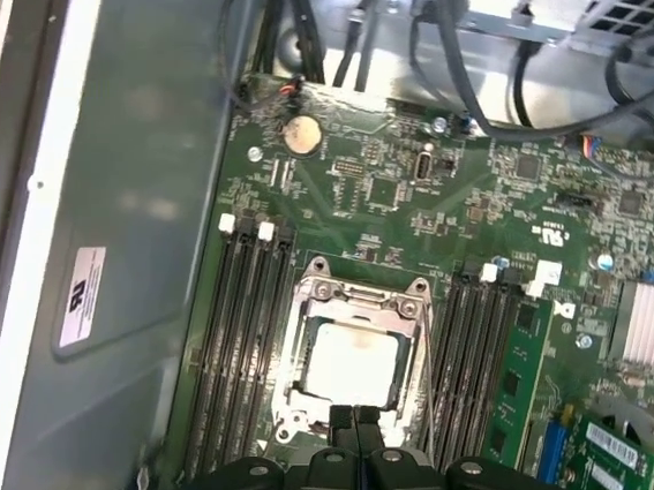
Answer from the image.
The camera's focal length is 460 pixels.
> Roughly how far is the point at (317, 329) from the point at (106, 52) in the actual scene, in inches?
about 6.4 in
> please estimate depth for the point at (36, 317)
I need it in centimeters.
about 10.2 cm
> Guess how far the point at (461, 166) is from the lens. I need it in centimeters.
about 24.7 cm
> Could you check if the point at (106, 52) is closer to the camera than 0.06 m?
nope
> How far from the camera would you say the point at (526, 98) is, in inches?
about 10.1 in
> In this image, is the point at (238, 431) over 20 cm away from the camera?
yep
